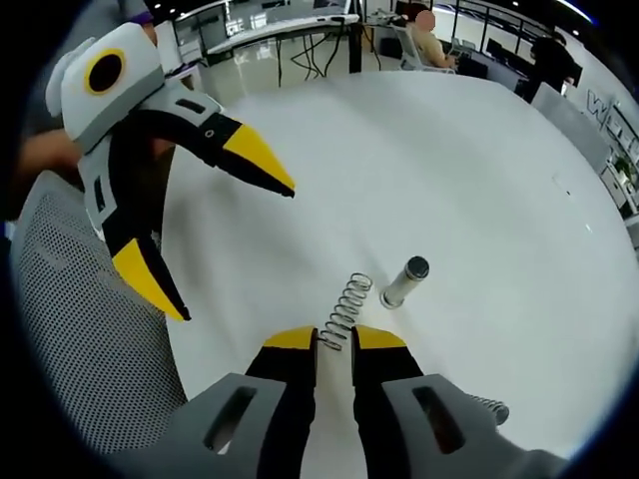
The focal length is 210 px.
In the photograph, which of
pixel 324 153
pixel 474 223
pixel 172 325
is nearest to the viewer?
pixel 172 325

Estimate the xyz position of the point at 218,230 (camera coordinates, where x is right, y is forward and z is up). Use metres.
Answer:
(-0.102, 0.179, 0.005)

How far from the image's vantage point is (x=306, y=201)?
189mm

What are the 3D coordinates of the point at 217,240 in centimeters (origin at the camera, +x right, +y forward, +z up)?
(-10.0, 17.3, -0.6)

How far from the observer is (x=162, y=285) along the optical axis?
0.077m

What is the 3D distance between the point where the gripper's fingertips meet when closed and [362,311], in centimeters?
2.5

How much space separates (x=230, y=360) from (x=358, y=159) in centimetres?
22.2

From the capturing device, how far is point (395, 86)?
34.6 centimetres

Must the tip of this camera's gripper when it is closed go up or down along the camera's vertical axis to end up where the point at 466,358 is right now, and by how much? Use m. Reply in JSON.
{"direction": "down", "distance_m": 0.028}

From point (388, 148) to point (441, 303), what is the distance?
0.178m

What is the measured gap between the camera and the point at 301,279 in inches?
5.94

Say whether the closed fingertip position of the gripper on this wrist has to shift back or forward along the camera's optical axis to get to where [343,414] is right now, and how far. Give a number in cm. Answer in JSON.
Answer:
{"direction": "back", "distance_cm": 2.6}

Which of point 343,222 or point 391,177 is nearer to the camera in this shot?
point 343,222

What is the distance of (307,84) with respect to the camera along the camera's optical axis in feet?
1.181

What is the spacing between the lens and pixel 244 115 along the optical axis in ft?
0.989

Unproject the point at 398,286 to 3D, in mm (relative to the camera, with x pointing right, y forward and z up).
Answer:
(39, 108, -28)

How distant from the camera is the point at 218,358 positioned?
12.0 cm

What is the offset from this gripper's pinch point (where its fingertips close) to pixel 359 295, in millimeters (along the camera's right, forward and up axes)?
(18, 16, 19)

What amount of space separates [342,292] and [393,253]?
0.164 feet

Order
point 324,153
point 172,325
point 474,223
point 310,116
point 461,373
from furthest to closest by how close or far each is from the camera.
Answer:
point 310,116
point 324,153
point 474,223
point 172,325
point 461,373

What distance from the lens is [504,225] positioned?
0.536 ft

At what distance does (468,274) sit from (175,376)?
0.267 meters

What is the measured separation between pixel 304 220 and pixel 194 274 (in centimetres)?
11.0

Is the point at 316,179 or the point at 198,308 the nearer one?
the point at 198,308

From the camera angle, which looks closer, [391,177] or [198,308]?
[198,308]

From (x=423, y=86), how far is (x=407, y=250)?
43.3 cm

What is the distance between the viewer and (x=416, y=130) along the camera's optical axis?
0.811 ft
